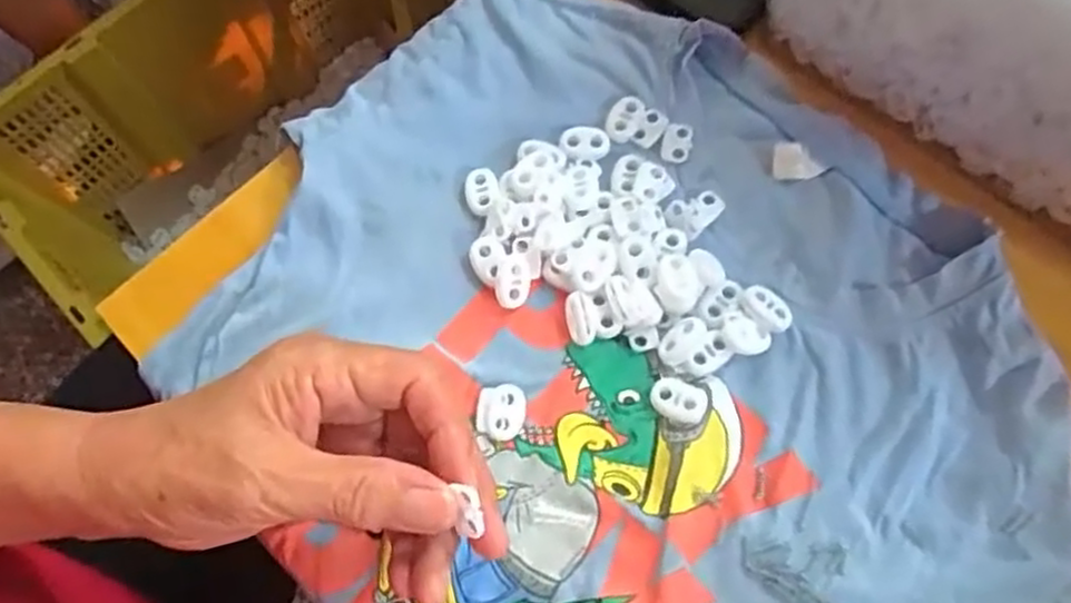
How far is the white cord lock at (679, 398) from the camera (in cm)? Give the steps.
Edges: (650, 401), (708, 401)
Actual span ≈ 2.3 cm
Apparent span = 708 - 650 = 58 px
Focal length ≈ 780 px
Depth = focal length · actual span / apparent span = 780 · 2.3 / 58 = 30.9 cm
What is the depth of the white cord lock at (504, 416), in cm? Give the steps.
Edges: (500, 384), (500, 442)
Actual span ≈ 2.4 cm
Apparent span = 442 - 384 = 58 px
Depth = focal length · actual span / apparent span = 780 · 2.4 / 58 = 32.3 cm
